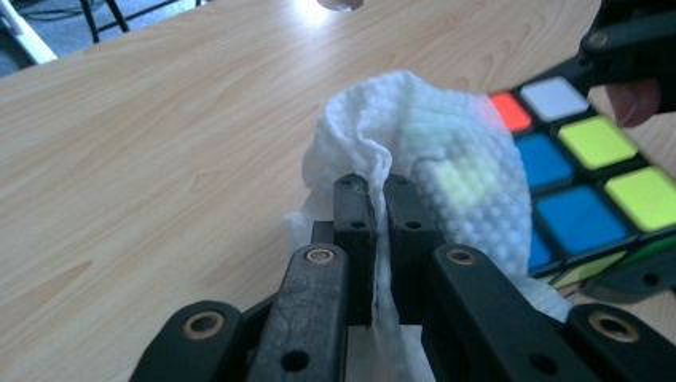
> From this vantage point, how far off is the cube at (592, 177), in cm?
Looks like 9.5cm.
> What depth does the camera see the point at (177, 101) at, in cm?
The camera is 25.9cm from the point at (177, 101).
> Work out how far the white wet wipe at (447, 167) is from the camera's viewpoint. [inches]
Its depth is about 3.7in.
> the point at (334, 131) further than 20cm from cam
no
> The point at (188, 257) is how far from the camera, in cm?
The camera is 18.6cm from the point at (188, 257).
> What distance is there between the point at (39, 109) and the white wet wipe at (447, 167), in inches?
Approximately 11.5in.
